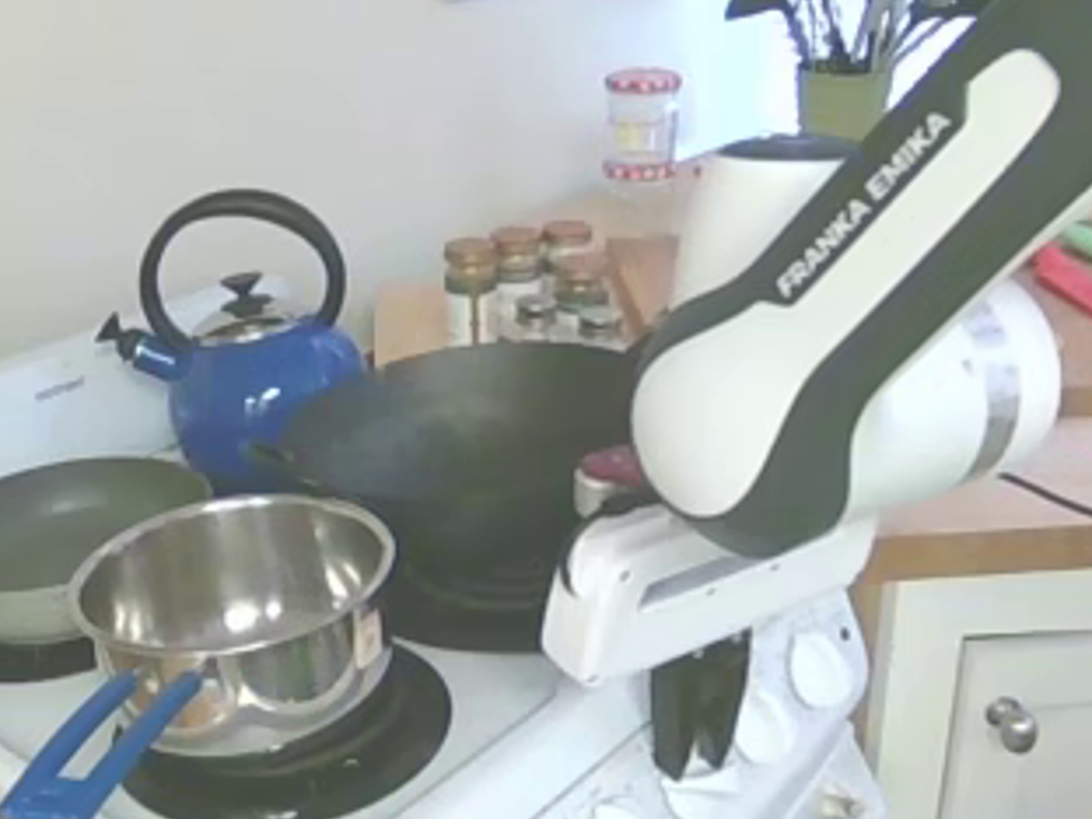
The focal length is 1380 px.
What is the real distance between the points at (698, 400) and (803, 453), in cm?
4.2
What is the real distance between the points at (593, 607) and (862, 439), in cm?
18.5
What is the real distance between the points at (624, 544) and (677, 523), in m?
0.034
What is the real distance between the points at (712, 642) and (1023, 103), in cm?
36.8
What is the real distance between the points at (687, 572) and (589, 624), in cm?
6.0
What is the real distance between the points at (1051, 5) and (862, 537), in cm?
38.5
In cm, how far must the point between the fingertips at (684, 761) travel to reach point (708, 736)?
2.6
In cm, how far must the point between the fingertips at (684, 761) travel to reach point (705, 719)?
3.3
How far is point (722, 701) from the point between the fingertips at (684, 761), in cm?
4.7
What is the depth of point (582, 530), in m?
0.628
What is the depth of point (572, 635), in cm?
64.8
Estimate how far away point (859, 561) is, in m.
0.731
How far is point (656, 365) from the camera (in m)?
0.524
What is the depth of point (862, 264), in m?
0.448
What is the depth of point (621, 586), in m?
0.633
